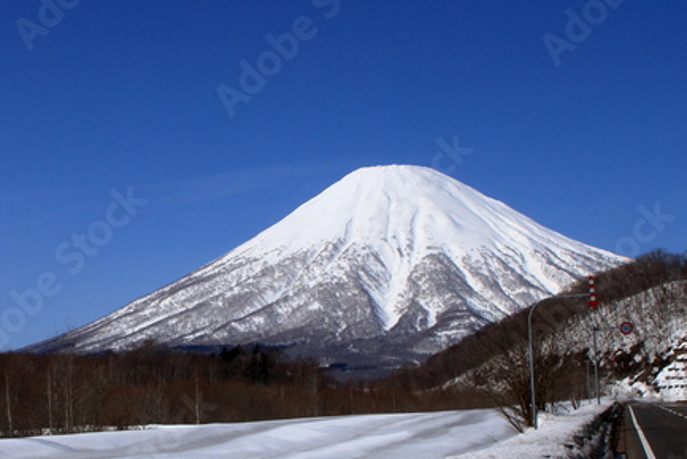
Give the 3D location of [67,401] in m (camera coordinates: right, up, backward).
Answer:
(-15.48, -9.65, -49.86)

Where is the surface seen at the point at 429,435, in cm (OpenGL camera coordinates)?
(324, -818, -3703)

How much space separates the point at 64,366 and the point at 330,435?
2492cm

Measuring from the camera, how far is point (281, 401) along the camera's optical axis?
75123 millimetres

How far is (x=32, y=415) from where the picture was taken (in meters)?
59.7

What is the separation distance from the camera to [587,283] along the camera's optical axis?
113 feet

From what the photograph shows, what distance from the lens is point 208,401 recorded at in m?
68.2

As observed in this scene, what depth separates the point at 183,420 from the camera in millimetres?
60708

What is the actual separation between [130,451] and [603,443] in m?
14.1

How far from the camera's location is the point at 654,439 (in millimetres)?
32517

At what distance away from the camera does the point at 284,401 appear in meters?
75.4

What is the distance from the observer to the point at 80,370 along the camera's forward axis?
200 ft

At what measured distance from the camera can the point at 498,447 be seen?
21.7 meters

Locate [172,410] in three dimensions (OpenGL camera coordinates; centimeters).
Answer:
(-1182, -1249, -6212)
